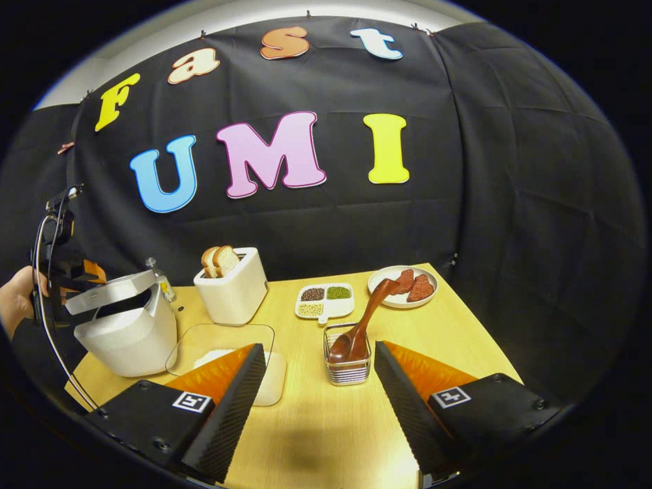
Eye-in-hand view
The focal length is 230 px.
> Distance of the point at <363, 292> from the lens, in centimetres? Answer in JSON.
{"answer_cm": 61.8}
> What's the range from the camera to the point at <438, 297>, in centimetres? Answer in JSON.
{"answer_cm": 53.1}
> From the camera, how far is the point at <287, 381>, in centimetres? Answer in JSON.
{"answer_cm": 34.5}
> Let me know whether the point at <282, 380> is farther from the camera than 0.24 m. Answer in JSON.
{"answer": true}
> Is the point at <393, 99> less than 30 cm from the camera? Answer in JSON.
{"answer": false}
